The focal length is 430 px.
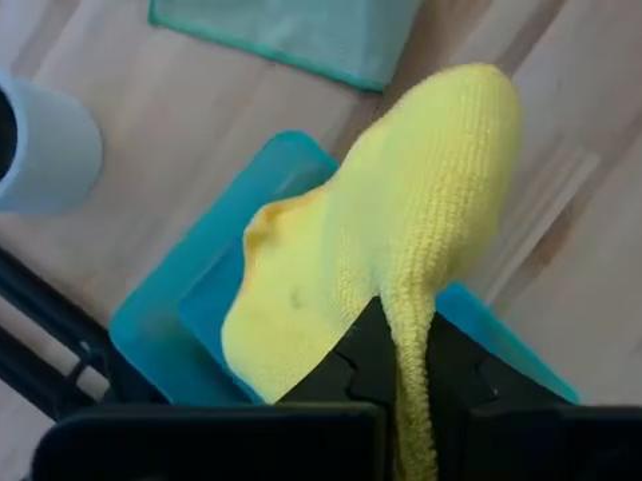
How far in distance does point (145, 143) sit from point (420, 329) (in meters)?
0.329

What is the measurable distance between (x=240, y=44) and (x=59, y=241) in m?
0.216

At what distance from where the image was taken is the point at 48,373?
0.370 meters

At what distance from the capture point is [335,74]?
0.322 meters

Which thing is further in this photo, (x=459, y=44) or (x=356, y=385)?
(x=459, y=44)

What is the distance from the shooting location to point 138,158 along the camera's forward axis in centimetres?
35.8

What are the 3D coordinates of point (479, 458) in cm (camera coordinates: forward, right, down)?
(5.3, 2.0, 2.8)

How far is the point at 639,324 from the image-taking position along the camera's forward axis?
0.291m

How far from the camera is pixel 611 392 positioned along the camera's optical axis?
297mm

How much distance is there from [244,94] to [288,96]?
0.114 ft

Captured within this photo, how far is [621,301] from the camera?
293 millimetres

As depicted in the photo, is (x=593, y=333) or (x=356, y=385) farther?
(x=593, y=333)

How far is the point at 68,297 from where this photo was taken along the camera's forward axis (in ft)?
1.233

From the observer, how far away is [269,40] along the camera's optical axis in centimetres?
33.2

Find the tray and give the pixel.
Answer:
(175,314)

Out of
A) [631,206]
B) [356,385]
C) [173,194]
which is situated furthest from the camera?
[173,194]

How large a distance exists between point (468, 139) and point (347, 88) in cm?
24.1

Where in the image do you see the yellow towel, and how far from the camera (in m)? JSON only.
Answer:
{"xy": [408, 350], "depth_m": 0.080}

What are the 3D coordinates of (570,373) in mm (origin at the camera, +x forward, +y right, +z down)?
(302, 185, 99)
